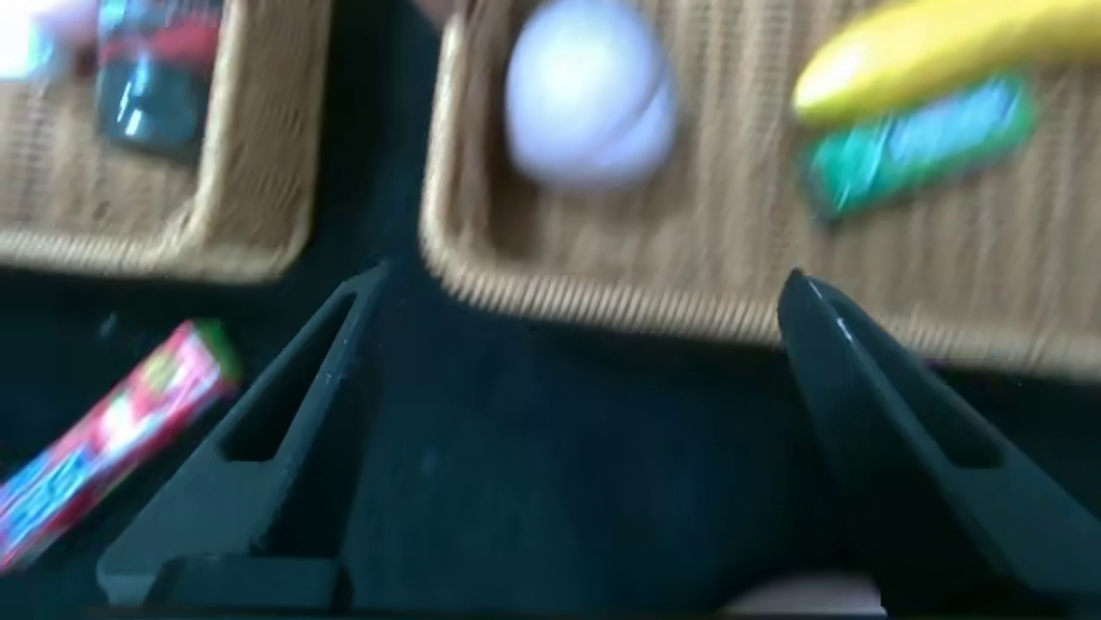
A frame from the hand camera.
Do you know how wide the green pack @ 907,148 is?
Approximately 0.029 m.
Could you tell me how far apart the green pack @ 907,148 and the yellow banana @ 922,45 really are?
About 0.036 m.
What depth does the camera see the green pack @ 907,148 at?
About 0.213 m.
